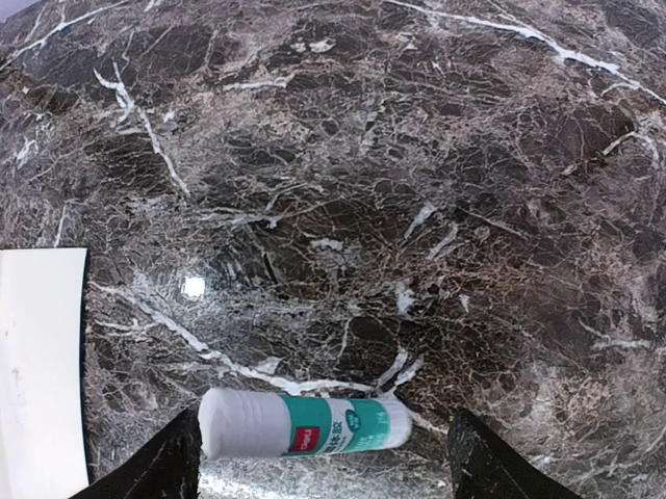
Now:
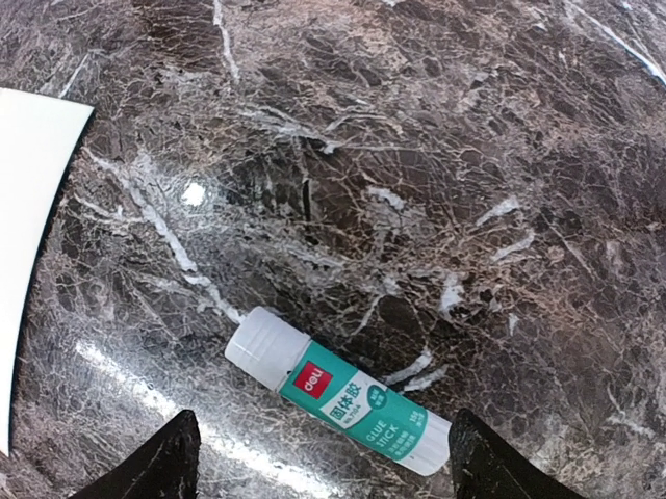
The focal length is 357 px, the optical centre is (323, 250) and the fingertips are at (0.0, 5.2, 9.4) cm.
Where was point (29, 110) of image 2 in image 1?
[32, 264]
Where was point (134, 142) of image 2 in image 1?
[128, 267]
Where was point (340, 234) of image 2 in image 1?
[303, 285]
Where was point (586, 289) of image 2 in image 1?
[522, 249]
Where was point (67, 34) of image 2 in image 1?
[41, 192]
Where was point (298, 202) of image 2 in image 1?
[264, 272]
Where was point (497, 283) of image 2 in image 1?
[439, 275]
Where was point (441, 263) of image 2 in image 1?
[387, 278]
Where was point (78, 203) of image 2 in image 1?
[100, 326]
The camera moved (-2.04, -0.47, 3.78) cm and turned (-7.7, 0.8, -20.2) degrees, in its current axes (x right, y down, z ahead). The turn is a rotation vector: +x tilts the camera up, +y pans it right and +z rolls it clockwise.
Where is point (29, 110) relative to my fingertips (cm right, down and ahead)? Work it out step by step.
Match in image 1: (32, 264)
Lens distortion: too large to triangulate
Depth by eye ≈ 15.6 cm
Right of the camera ≈ -18.1 cm
Down from the camera ≈ -8.6 cm
From the fingertips = (right, down, depth) − fingertips = (-18.1, -8.6, 15.6) − (0.0, 5.2, 9.4) = (-18.1, -13.8, 6.2) cm
Would closing now pinch that exact spot? no
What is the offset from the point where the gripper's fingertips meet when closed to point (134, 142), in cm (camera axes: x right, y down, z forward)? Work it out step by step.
Match in image 1: (128, 267)
Lens distortion: too large to triangulate
Depth by eye ≈ 14.9 cm
Right of the camera ≈ -9.0 cm
Down from the camera ≈ -5.1 cm
From the fingertips = (right, down, depth) − fingertips = (-9.0, -5.1, 14.9) − (0.0, 5.2, 9.4) = (-9.0, -10.3, 5.5) cm
Would closing now pinch that exact spot? no
